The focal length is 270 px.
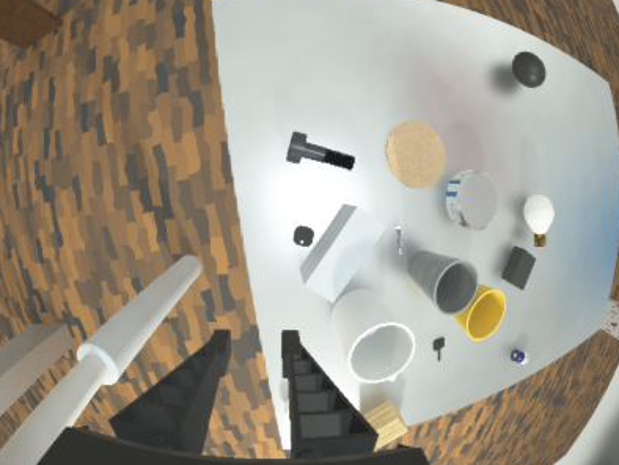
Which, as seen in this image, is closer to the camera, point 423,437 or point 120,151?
point 120,151

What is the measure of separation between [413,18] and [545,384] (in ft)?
8.40

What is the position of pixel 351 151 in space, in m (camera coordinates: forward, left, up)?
(0.343, -0.055, 0.104)

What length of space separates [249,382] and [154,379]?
45.5 cm

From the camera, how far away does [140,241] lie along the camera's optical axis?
891mm

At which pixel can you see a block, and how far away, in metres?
(340, 250), 0.295 metres

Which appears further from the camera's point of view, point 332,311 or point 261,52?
point 332,311

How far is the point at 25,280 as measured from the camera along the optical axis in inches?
32.38

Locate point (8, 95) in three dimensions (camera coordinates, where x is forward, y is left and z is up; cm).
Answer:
(65.1, 147.2, 78.2)

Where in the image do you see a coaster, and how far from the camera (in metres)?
[415,154], 0.350 metres

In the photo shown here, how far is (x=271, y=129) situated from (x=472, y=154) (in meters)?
0.30

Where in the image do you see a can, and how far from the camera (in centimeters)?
[472, 200], 33.8 centimeters

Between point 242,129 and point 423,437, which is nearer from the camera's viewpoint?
point 242,129

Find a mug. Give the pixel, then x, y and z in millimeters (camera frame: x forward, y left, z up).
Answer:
(376,346), at (356, -97, -157)

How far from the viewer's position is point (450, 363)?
42.6cm

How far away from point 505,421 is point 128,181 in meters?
2.82

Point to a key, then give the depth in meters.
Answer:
(305, 230), 0.348 meters

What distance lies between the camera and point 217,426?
3.518ft

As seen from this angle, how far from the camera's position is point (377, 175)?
1.154 ft

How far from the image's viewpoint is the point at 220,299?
3.172 ft

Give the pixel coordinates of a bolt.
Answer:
[316, 153]

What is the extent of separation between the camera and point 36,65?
0.67 m

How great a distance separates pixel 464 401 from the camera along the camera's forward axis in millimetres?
456
